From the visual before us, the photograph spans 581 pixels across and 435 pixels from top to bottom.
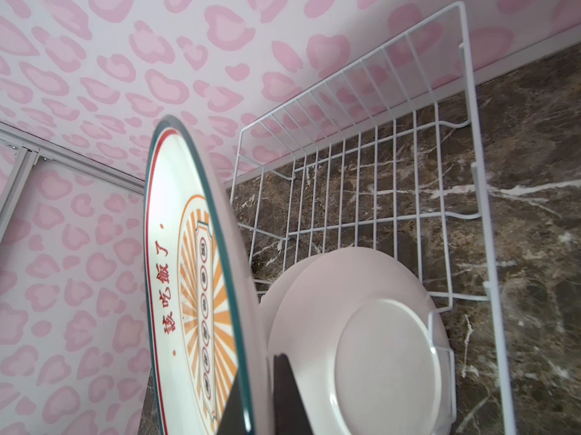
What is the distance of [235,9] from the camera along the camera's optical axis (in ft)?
1.064

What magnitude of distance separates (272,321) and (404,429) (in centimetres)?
12.9

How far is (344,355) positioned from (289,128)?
1.281ft

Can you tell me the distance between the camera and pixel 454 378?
27.4cm

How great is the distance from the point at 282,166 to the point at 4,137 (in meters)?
0.624

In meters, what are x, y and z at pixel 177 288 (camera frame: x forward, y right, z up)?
(0.191, -0.082, -0.048)

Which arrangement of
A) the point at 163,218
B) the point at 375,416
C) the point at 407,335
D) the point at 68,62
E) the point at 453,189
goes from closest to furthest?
1. the point at 163,218
2. the point at 375,416
3. the point at 407,335
4. the point at 453,189
5. the point at 68,62

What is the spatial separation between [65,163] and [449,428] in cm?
85.3

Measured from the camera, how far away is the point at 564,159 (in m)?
0.290

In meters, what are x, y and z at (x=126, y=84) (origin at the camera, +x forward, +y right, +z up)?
(0.437, -0.281, 0.212)

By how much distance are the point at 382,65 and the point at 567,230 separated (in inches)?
10.23

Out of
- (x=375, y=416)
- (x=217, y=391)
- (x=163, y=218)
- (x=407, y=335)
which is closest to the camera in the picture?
(x=217, y=391)

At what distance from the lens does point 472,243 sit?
0.317 meters

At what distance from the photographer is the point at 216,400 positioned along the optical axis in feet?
0.447

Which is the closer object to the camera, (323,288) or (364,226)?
(323,288)

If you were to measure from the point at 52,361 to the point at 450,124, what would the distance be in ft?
2.917

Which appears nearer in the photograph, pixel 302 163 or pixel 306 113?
pixel 306 113

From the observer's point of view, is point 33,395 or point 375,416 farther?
point 33,395

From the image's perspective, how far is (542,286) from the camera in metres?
0.274

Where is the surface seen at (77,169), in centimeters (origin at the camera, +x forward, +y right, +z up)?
(65.0, -55.1, 11.7)

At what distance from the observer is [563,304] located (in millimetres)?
263

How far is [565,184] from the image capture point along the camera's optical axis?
28.5cm

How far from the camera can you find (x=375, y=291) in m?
0.250
